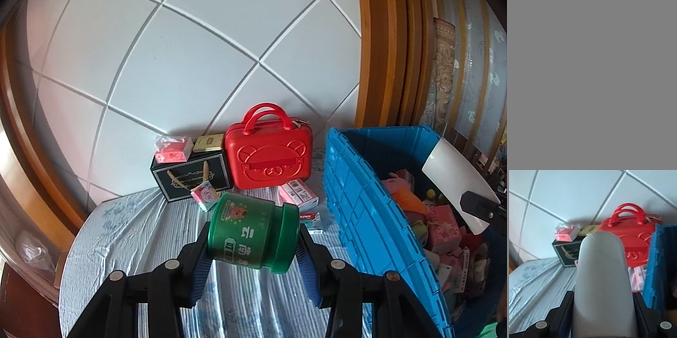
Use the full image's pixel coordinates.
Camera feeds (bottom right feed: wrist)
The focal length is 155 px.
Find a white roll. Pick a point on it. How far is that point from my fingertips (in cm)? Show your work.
Where the fingertips would meet: at (605, 297), depth ≈ 12.9 cm
White roll: at (603, 289), depth ≈ 9.9 cm
Ahead = object depth - fingertip depth = 9.9 - 12.9 = -3.0 cm
Right of the fingertips ≈ -0.2 cm
Down from the fingertips ≈ -1.4 cm
Distance = sqrt(ahead^2 + right^2 + down^2) = sqrt((-3.0)^2 + (-0.2)^2 + (-1.4)^2) = 3.3 cm
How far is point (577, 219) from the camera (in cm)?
87.1
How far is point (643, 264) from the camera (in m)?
0.69
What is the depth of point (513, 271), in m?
1.09
